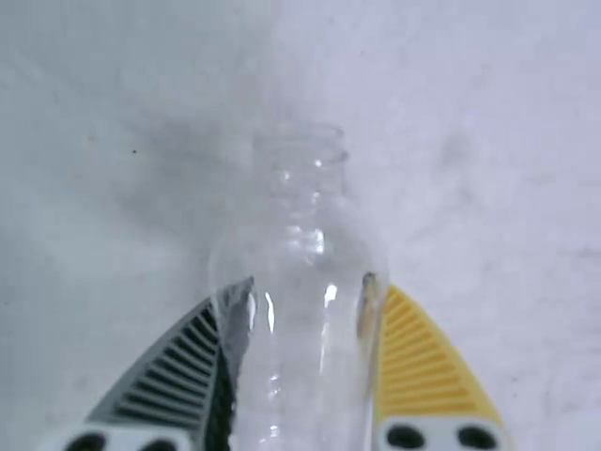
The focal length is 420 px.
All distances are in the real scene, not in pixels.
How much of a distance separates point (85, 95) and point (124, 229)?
0.127 ft

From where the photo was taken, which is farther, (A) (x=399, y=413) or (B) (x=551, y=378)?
(B) (x=551, y=378)

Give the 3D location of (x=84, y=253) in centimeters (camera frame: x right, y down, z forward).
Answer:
(-6.6, 0.8, 12.9)

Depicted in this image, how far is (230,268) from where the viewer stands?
135 mm

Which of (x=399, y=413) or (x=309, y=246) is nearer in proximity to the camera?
(x=399, y=413)

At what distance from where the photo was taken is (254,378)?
0.115 m

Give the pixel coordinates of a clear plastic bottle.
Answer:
[299, 226]

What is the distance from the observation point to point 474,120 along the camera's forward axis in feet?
0.393

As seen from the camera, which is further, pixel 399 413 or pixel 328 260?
pixel 328 260

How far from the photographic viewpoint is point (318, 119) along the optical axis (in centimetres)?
11.9

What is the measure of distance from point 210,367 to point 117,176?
6.0cm

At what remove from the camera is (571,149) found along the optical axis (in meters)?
0.122

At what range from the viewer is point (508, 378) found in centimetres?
14.4

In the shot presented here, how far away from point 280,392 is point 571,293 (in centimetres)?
9.7

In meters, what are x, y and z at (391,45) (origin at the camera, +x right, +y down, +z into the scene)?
(0.024, -0.049, 0.114)

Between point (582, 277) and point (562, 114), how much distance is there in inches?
2.04

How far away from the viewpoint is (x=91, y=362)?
0.139 metres

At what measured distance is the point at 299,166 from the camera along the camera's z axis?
134 mm
